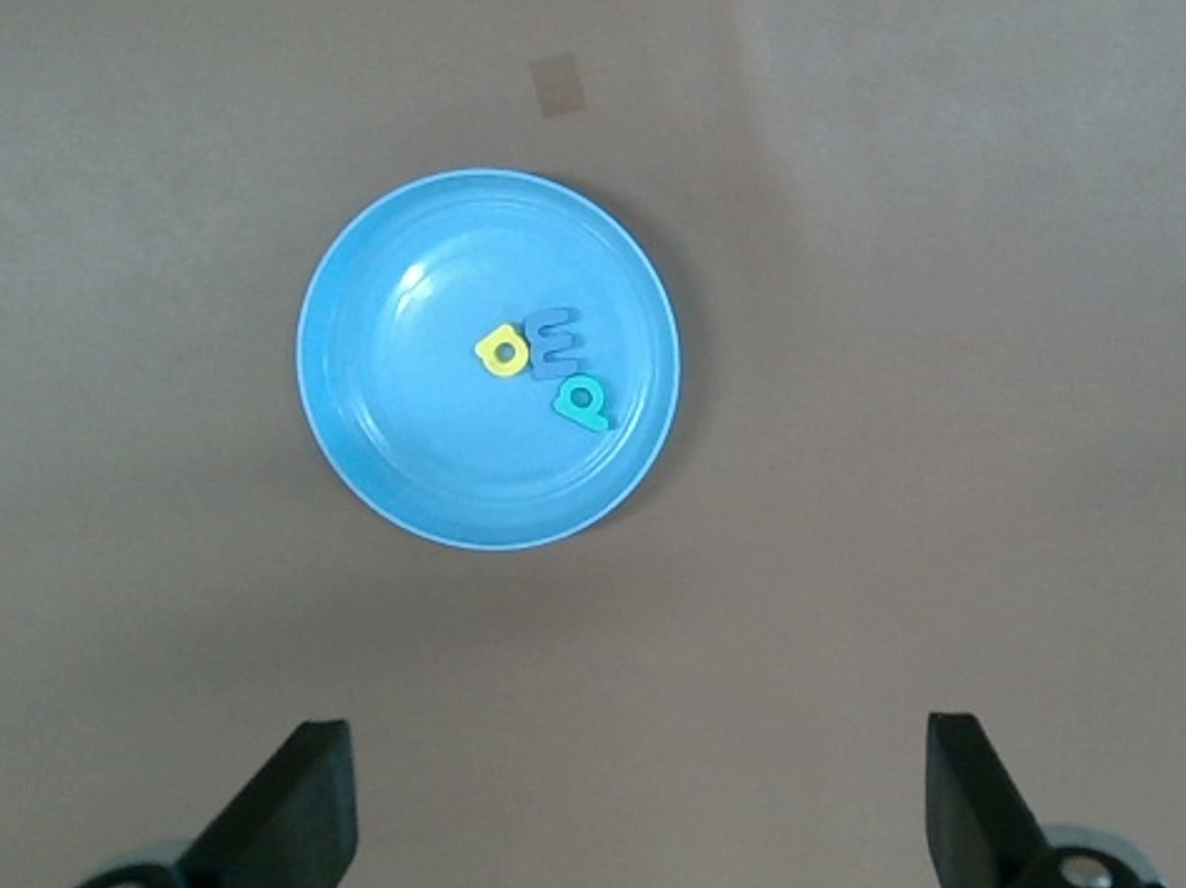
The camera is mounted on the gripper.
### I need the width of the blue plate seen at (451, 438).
I'd put it at 19.7cm.

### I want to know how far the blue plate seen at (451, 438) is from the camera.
Approximately 52.5cm.

